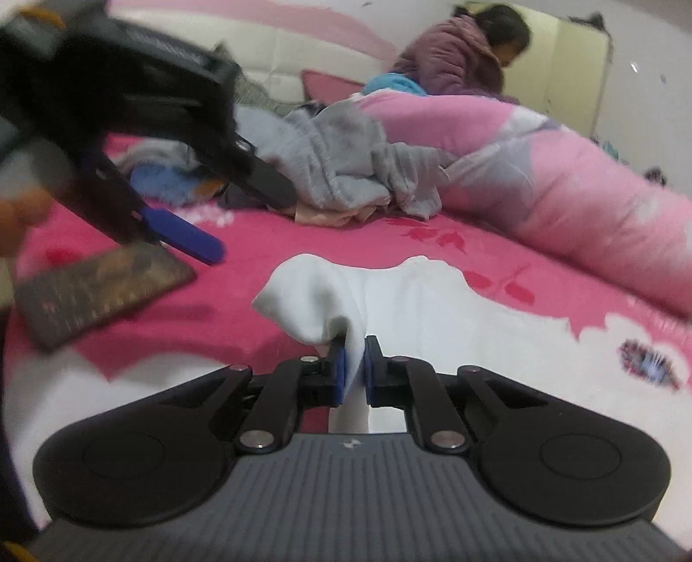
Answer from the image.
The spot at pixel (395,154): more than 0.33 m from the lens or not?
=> Yes
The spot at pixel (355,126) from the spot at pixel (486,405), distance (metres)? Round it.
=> 0.41 m
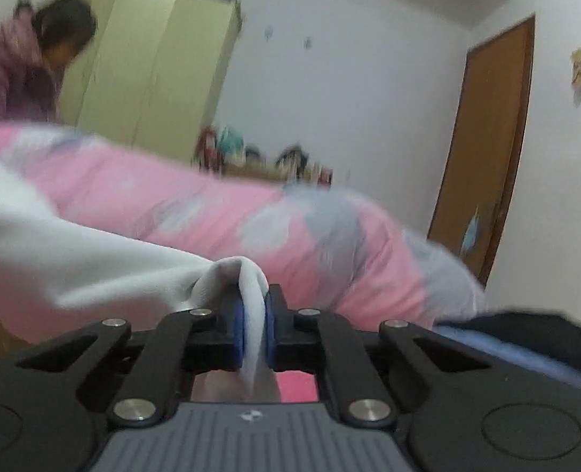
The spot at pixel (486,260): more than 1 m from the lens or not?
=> Yes
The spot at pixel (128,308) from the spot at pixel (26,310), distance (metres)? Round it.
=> 0.05 m
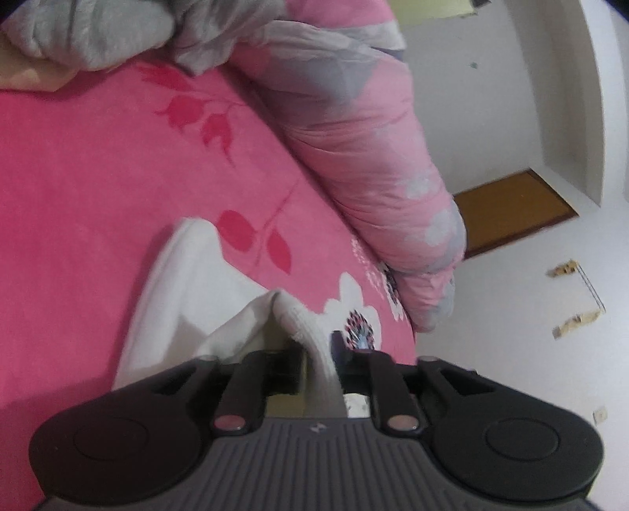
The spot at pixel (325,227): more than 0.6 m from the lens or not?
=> No
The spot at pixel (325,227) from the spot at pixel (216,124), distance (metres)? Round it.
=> 0.25 m
